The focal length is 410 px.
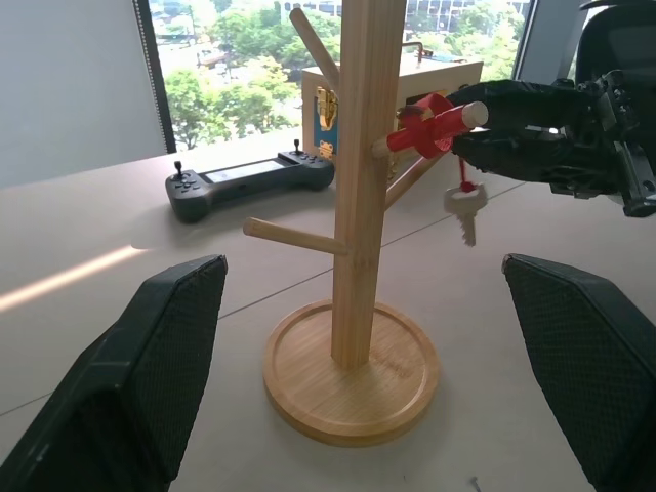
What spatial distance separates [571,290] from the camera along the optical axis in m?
0.074

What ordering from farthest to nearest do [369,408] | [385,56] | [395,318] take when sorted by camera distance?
[395,318] → [369,408] → [385,56]

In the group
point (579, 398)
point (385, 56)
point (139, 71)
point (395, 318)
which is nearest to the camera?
point (579, 398)

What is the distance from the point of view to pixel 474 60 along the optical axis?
57.7 centimetres

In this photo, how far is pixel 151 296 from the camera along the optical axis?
72mm

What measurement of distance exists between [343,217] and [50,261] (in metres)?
0.335

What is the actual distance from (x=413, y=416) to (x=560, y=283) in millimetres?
200

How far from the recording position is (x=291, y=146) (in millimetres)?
645

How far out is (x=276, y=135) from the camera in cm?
69.5

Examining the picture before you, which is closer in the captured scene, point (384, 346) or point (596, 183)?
point (596, 183)

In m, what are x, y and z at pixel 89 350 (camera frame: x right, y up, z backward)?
(-0.037, -0.016, -0.063)

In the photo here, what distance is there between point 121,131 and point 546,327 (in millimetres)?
872

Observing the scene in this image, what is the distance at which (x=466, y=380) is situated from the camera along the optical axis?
28.5 centimetres

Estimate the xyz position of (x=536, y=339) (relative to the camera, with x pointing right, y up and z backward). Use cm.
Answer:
(4.6, -2.1, -8.9)

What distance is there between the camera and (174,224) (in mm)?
466

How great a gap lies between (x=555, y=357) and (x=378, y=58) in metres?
0.143

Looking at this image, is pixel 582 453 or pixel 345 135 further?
pixel 345 135

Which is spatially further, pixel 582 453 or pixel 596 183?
pixel 596 183

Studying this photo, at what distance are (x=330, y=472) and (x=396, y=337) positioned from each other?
0.112 meters

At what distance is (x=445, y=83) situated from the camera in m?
0.569

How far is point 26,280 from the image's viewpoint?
0.370 meters

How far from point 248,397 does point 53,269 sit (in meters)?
0.252

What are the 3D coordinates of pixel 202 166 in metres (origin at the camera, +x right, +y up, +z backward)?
(-0.179, 0.115, -0.578)
